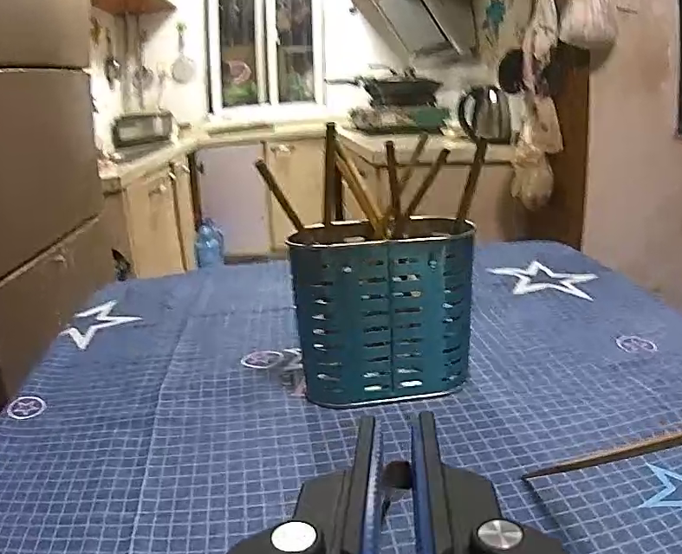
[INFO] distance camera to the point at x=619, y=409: 0.4 metres
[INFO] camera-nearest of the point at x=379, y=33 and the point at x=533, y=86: The point at x=533, y=86
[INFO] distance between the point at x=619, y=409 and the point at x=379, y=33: 3.3 metres
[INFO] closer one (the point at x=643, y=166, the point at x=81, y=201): The point at x=81, y=201
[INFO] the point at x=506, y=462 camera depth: 0.4 metres
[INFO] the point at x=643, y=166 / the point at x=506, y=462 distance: 1.5 metres
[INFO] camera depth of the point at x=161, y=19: 3.1 metres
